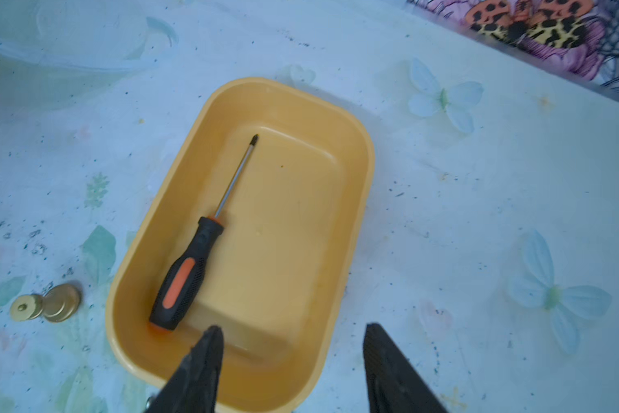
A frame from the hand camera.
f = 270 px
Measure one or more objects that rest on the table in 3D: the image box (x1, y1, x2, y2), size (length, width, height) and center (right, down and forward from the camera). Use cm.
1. brass weight: [10, 284, 81, 322]; [2.6, 2.4, 4.5]; [-21.7, 7.5, 22.8] cm

